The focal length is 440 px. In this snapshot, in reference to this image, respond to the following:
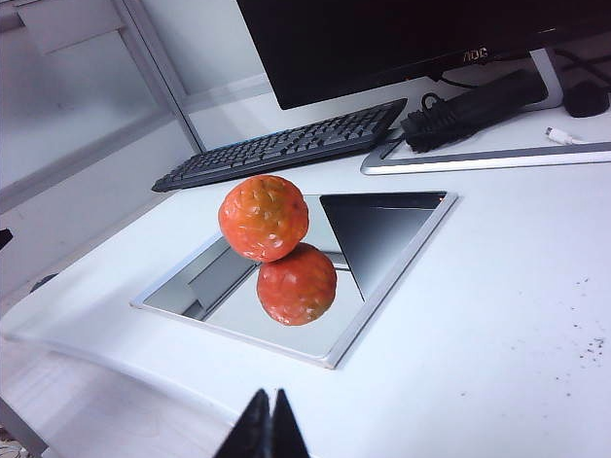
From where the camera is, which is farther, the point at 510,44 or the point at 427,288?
the point at 510,44

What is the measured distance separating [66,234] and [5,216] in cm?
10.4

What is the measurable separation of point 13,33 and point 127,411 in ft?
2.429

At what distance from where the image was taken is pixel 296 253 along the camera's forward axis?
383 millimetres

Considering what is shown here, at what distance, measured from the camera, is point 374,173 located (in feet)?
1.626

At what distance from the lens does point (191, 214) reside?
0.617 meters

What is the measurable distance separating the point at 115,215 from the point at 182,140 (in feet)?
0.757

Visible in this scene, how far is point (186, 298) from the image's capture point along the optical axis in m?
0.409

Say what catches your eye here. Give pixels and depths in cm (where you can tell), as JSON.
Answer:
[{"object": "orange", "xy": [264, 216], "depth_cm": 34.7}, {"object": "mirror", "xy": [385, 287]}]

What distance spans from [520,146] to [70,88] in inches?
31.60

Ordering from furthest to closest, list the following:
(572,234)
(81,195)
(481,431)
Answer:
1. (81,195)
2. (572,234)
3. (481,431)

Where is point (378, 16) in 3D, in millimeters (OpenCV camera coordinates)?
(73, -212, 440)

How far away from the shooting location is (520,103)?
456 mm

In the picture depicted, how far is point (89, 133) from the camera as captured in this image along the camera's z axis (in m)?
0.878

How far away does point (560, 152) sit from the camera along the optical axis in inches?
14.24

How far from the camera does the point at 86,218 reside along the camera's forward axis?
0.874 metres

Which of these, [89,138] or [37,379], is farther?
[89,138]

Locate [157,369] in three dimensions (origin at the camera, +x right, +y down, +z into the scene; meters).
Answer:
(-0.108, 0.102, 0.328)
